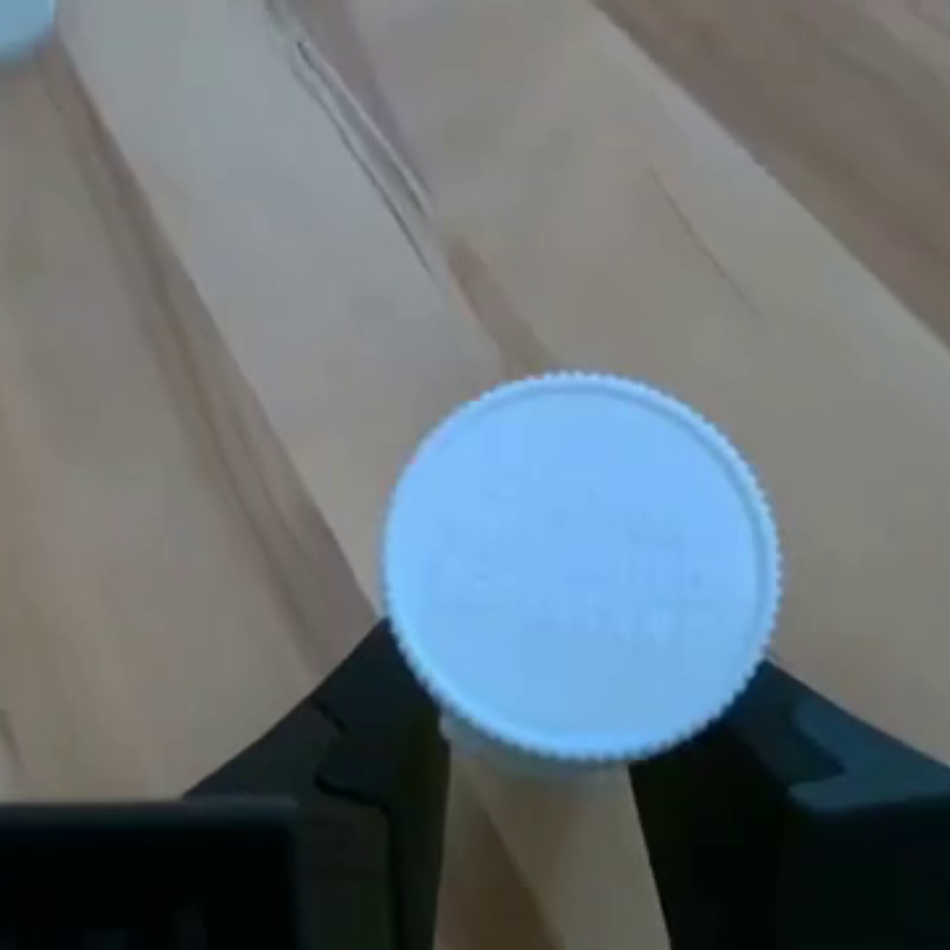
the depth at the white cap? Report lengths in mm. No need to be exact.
59 millimetres

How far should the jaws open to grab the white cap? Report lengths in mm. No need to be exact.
28 millimetres

